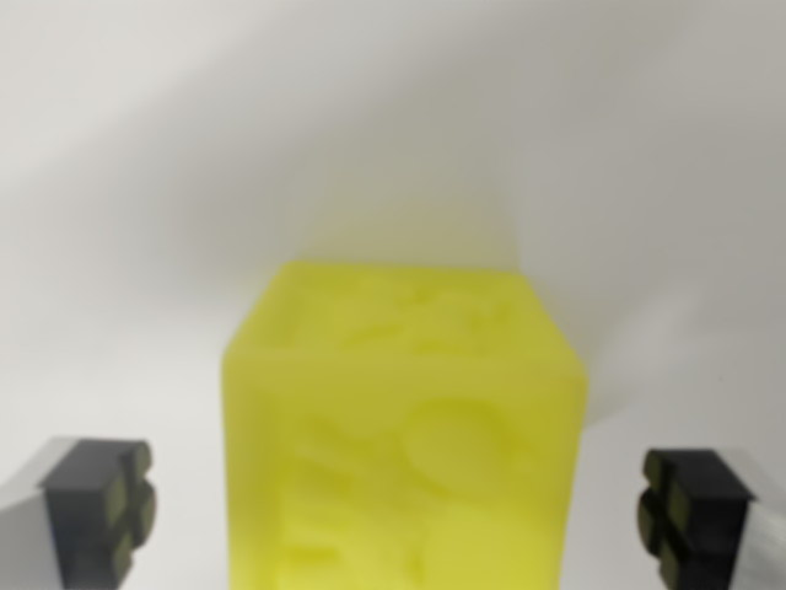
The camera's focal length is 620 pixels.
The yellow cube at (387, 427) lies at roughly four inches from the camera.
